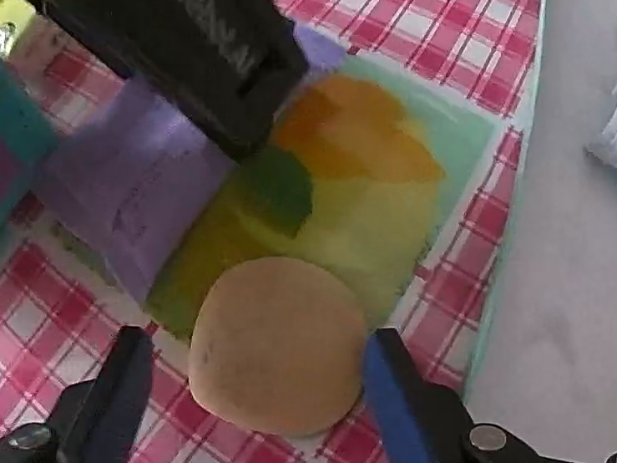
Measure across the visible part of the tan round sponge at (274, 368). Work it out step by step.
True span ≈ 4.8 cm
Edges: (261, 432), (299, 259)
Apparent span = sqrt((299 - 261)^2 + (432 - 259)^2) = 177 px
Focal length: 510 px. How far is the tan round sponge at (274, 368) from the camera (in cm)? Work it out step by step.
Depth = focal length * true span / apparent span = 510 * 4.8 / 177 = 13.8 cm
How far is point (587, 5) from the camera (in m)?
0.17
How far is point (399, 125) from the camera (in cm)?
16.4
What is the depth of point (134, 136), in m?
0.16
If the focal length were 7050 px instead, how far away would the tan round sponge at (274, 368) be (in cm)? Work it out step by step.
Depth = focal length * true span / apparent span = 7050 * 4.8 / 177 = 191.2 cm
